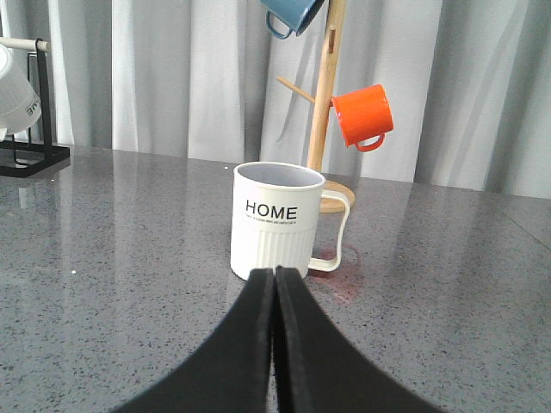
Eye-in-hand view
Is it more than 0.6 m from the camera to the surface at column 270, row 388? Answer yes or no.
no
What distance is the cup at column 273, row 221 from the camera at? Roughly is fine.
Its depth is about 0.35 m.
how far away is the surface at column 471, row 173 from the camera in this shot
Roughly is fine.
Around 0.76 m.
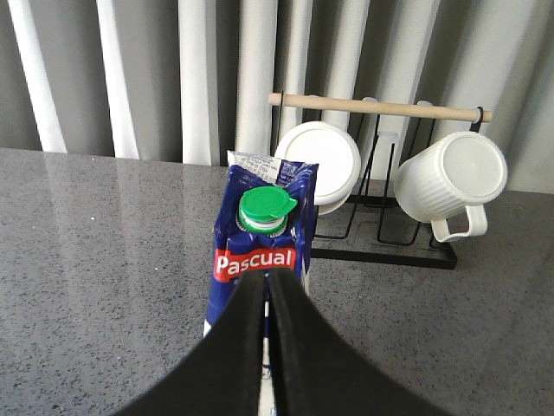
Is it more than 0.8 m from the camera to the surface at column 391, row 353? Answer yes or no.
no
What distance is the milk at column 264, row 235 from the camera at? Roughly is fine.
Its depth is about 0.25 m.
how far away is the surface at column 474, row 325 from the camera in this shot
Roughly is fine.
Around 0.45 m.
